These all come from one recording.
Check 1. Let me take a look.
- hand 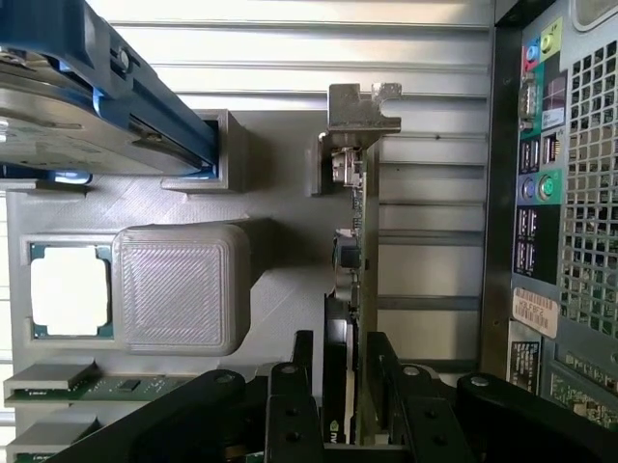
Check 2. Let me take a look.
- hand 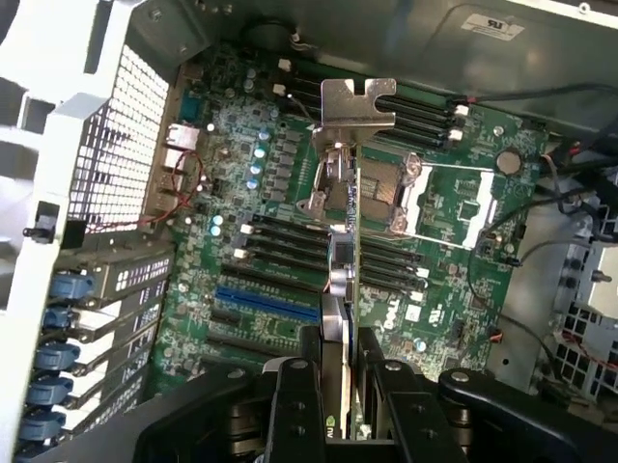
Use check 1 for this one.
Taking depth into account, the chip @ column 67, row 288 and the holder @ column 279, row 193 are 0.130 m apart.
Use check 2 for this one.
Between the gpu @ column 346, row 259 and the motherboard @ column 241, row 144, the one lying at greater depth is the motherboard.
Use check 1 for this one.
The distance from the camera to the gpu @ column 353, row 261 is 0.148 m.
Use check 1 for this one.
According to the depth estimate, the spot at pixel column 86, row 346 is 0.216 m from the camera.
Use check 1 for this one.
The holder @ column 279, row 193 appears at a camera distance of 0.220 m.
